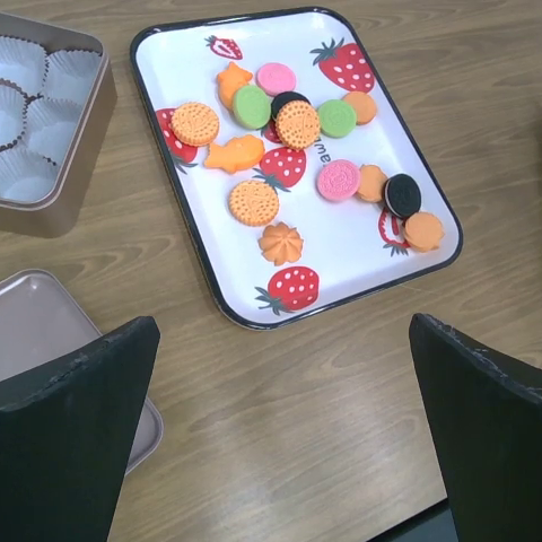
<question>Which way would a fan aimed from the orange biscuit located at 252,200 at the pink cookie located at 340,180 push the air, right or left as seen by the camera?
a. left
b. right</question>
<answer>b.</answer>
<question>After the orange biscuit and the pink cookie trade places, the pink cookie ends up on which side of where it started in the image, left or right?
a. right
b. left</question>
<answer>b.</answer>
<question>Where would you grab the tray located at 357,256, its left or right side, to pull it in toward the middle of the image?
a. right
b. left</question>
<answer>b.</answer>
